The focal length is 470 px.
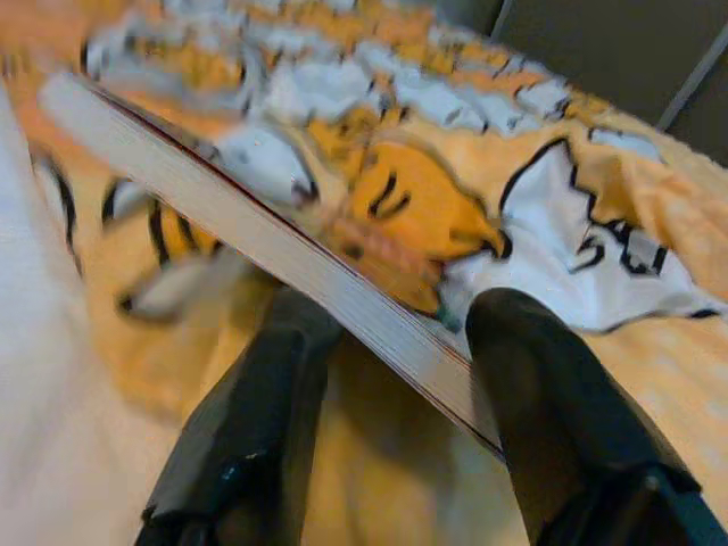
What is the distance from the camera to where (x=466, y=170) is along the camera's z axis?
0.355m

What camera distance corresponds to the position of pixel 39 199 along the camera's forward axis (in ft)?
0.845

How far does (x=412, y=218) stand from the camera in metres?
0.304

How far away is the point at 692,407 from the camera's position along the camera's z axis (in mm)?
208

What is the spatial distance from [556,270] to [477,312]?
23.0cm

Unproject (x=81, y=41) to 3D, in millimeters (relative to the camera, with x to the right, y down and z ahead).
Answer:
(-255, -205, 410)

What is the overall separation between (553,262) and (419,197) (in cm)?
9.9

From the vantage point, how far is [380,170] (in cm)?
33.8

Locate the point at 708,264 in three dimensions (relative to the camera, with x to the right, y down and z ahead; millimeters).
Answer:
(236, -5, 320)

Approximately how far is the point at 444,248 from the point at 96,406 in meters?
0.200

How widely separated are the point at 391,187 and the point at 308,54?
0.303 meters

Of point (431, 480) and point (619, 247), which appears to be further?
point (619, 247)

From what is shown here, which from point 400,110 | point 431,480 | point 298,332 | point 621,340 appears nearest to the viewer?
point 298,332

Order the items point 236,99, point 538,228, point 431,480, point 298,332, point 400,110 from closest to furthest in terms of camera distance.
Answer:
point 298,332, point 431,480, point 538,228, point 236,99, point 400,110

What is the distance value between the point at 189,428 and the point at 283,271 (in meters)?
0.036

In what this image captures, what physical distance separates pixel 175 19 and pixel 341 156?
319mm

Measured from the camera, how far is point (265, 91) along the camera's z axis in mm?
423

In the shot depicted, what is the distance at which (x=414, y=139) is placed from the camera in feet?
1.212

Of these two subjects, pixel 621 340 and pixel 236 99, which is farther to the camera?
pixel 236 99

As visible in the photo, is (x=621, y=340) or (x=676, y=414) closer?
(x=676, y=414)

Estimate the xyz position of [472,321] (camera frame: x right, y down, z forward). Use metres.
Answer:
(0.021, 0.010, 0.095)

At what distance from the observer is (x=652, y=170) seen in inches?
13.69

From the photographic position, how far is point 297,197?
297mm
